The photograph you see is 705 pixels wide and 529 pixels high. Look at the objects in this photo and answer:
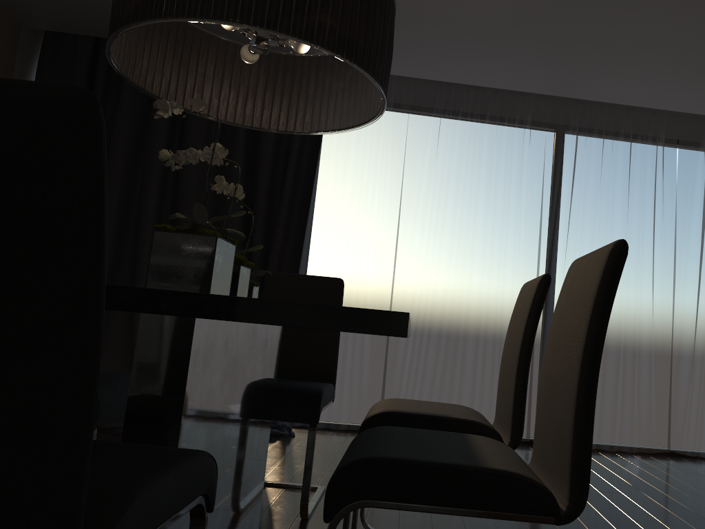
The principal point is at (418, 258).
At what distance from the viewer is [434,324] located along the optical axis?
451 cm

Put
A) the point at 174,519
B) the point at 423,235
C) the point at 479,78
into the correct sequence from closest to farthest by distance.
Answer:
the point at 174,519 < the point at 479,78 < the point at 423,235

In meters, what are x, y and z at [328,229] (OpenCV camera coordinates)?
(-0.68, -0.22, 4.54)

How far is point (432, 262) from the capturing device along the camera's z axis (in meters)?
4.53

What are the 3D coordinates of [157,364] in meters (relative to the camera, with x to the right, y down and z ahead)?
(-0.56, 0.22, 1.29)

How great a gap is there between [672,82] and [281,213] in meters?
2.76

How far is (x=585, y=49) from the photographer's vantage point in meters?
3.60

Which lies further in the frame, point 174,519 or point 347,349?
point 347,349

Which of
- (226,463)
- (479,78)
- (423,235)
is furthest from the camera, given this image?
(423,235)

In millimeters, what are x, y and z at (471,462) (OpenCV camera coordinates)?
(102, 400, 1189)

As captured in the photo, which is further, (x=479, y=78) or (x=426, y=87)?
(x=426, y=87)

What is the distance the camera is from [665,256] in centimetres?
477

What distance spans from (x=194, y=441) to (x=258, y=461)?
0.69m

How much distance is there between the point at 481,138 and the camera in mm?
4746

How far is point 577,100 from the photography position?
481cm

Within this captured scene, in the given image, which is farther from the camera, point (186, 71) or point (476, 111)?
point (476, 111)

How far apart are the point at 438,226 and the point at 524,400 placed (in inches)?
110

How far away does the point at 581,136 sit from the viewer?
189 inches

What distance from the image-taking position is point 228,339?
1549mm

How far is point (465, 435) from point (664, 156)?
13.2 feet

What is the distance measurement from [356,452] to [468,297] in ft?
11.1

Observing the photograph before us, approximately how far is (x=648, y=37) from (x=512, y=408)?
2491 mm

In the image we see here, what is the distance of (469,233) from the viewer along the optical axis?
15.1ft
